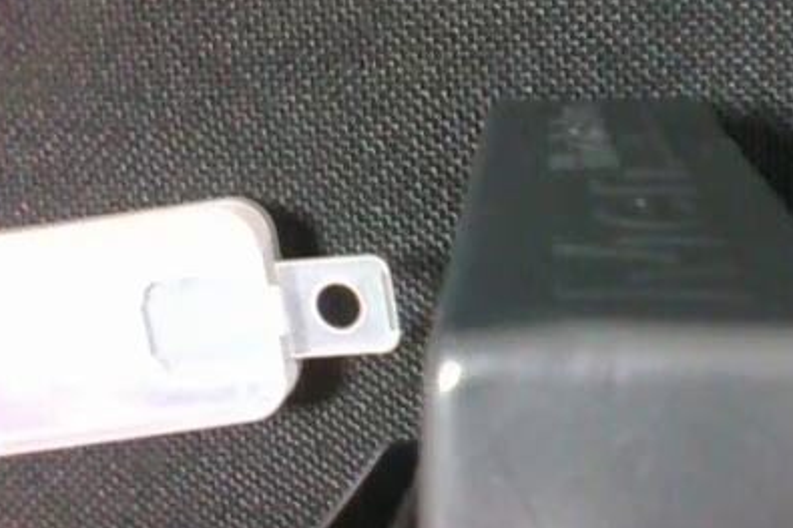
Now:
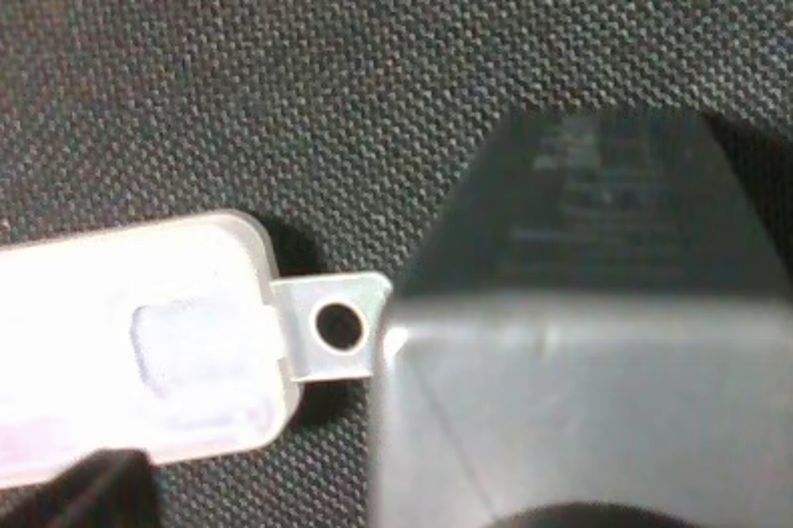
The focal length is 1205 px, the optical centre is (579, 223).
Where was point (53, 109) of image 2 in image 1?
[74, 100]
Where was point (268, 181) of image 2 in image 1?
[274, 172]
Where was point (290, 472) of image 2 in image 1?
[285, 448]
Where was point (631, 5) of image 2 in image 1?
[616, 16]
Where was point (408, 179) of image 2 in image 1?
[405, 173]
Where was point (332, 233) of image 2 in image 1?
[331, 222]
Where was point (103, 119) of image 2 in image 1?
[121, 110]
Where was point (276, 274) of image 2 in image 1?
[279, 256]
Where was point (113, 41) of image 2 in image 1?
[134, 37]
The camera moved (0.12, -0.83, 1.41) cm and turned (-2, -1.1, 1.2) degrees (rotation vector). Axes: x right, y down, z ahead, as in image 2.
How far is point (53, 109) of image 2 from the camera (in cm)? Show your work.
Match in image 1: (74, 100)
Lens distortion: small
With the camera's turn undone = (74, 100) rotated by (2, 1.1, -1.2) degrees = (96, 69)
Disparity in x = 96 - 53 = 43 px
Pixels from centre = 96 - 579 = -483 px
Depth = (focal length * move right - pixels from centre * move ahead) / disparity = (1205 * 0.12 - (-483) * 1.41) / 43 = (144.6 - (-681.03)) / 43 = 825.63 / 43 = 19.2 cm
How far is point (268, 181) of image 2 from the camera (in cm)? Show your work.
Match in image 1: (274, 172)
Lens distortion: small
With the camera's turn undone = (274, 172) rotated by (2, 1.1, -1.2) degrees = (296, 136)
Disparity in y = 136 - 181 = -45 px
Pixels from centre = 136 - 223 = -87 px
Depth = (focal length * move down - pixels from centre * move ahead) / disparity = (1205 * (-0.83) - (-87) * 1.41) / (-45) = (-1000.15 - (-122.67)) / (-45) = -877.48 / (-45) = 19.5 cm
